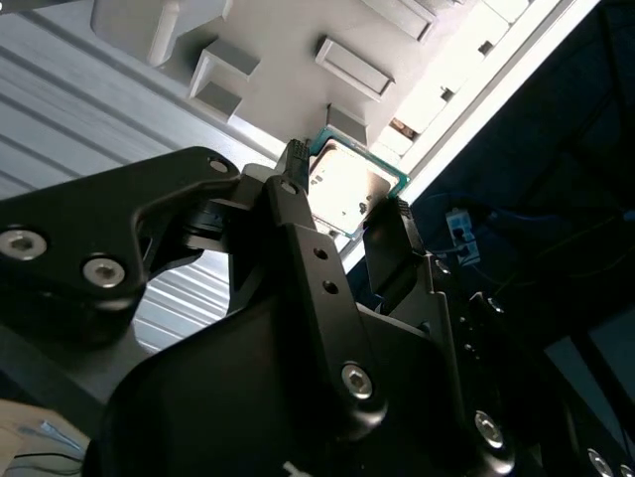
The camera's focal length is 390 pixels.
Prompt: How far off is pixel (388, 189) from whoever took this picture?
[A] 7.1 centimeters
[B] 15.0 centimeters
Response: [B] 15.0 centimeters

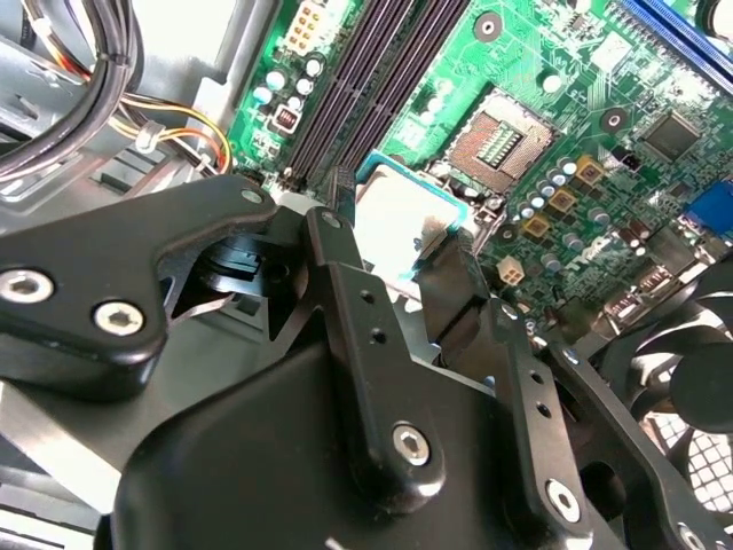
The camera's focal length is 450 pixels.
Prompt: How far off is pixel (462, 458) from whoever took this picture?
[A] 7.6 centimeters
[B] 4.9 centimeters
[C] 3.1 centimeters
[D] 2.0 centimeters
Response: [A] 7.6 centimeters

